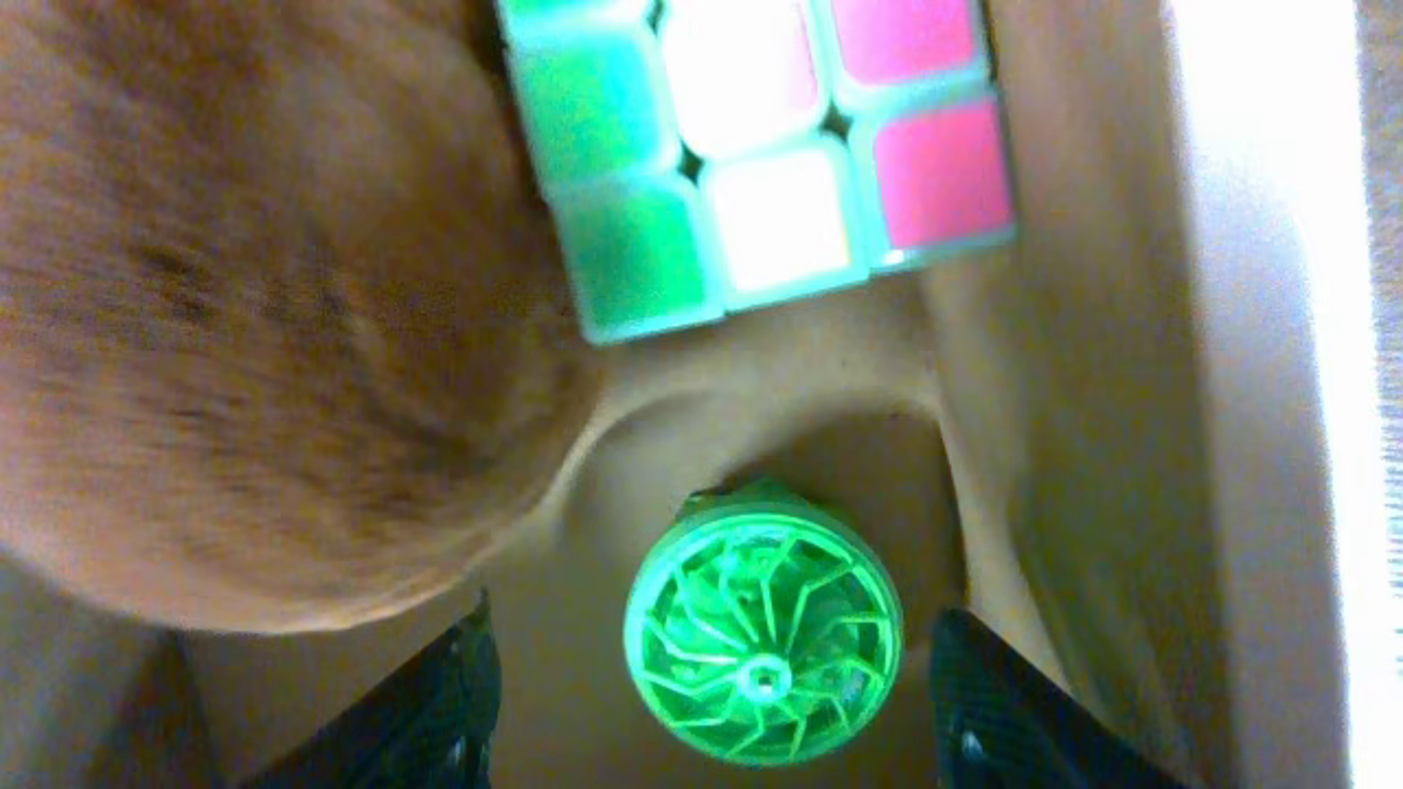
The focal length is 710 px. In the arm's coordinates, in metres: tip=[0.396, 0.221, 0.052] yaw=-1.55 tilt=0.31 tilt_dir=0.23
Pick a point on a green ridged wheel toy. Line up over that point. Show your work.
Green ridged wheel toy: at (761, 621)
Going straight down, the gripper lands at: (707, 563)
Error right in the picture ≈ 0.010 m
Error up in the picture ≈ -0.009 m
Picture right, in the arm's axes = (cos(yaw), sin(yaw)) = (cos(-1.55), sin(-1.55)) = (0.021, -1.000)
Picture up, in the arm's axes = (-sin(yaw), cos(yaw)) = (1.000, 0.021)
Move = error right × picture right + error up × picture up = 0.010 × (0.021, -1.000) + (-0.009) × (1.000, 0.021) = (-0.009, -0.010) m
Target = tip + move = (0.396, 0.221) + (-0.009, -0.010) = (0.387, 0.211) m
Distance to move = √((-0.009)² + (-0.010)²) = 0.013 m
Lined up to begin with (within 0.02 m)? 0.013 < 0.02, so yes
